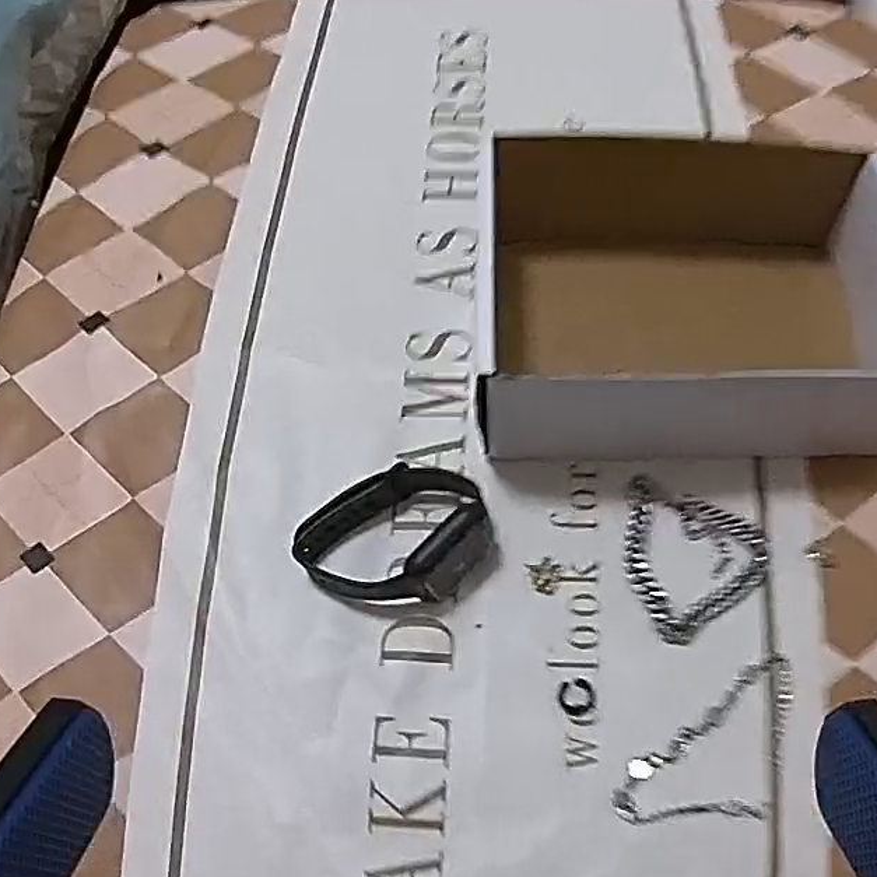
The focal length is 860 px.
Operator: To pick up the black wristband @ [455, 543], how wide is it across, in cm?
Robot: About 5.4 cm.
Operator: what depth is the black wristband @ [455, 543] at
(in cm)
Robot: I'd estimate 31.1 cm.
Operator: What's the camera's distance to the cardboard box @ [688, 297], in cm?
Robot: 38.7 cm from the camera.
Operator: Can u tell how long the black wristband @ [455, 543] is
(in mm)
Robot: 77 mm, roughly.
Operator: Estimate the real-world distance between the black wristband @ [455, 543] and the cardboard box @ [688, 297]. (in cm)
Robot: Estimated: 17.0 cm.
